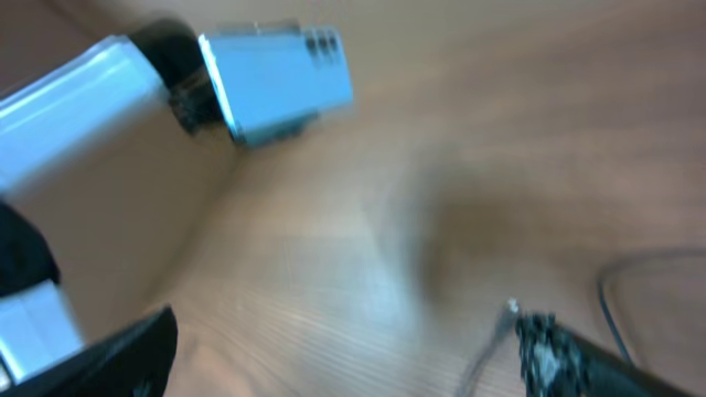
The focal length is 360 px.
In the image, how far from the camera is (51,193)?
766 mm

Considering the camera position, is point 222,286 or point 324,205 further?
point 222,286

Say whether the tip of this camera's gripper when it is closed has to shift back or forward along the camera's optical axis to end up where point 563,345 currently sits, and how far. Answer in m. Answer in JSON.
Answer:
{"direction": "back", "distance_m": 0.018}

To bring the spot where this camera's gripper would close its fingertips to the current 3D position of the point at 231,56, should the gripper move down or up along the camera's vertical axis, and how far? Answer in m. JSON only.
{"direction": "up", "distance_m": 0.141}

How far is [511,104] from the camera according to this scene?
514 millimetres

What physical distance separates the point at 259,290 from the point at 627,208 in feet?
1.775

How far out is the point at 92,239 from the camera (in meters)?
0.814

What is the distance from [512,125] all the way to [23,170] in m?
0.538

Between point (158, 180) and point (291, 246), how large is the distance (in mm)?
498

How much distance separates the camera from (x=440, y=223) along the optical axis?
46.8 centimetres

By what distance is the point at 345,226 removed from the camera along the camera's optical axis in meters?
0.586

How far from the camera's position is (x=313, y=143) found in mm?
829

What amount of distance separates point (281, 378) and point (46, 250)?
32.0 cm

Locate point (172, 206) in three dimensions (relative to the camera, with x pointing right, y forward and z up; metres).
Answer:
(-0.470, 0.948, -0.025)

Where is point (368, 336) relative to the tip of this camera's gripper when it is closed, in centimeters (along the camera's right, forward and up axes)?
(2.4, 34.3, -13.6)

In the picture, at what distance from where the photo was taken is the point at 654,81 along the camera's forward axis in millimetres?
396

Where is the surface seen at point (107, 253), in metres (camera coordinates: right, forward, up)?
(-0.569, 0.834, -0.131)

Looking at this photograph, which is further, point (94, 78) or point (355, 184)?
point (355, 184)

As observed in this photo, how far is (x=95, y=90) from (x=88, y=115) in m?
0.024

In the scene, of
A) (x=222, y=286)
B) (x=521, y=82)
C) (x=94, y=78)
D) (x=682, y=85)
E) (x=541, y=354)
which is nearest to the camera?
(x=541, y=354)

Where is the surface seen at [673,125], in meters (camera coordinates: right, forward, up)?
(0.326, 0.356, 0.073)

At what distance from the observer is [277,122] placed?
29.4 cm

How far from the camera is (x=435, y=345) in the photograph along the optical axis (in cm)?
38.0

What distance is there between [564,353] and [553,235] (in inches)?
13.23

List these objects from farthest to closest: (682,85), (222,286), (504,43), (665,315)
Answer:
(222,286), (504,43), (682,85), (665,315)

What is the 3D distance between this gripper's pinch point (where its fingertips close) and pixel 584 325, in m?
0.304

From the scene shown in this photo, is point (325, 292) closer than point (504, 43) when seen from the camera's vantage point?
Yes
